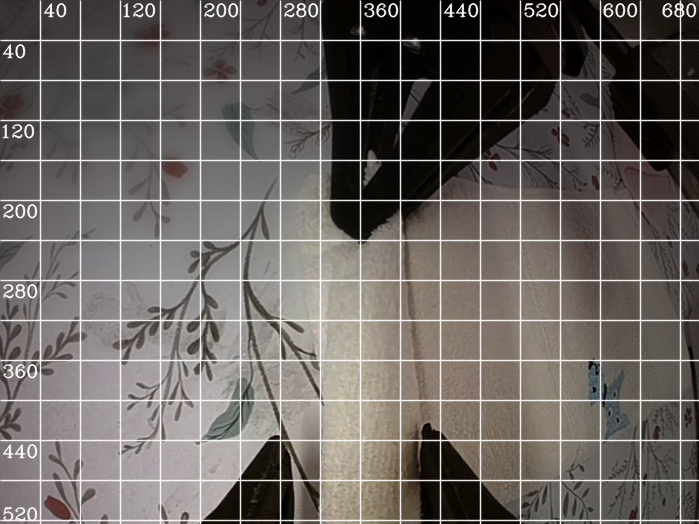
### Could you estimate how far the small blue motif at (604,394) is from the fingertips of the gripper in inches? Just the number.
5

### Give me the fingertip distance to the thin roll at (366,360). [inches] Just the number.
1

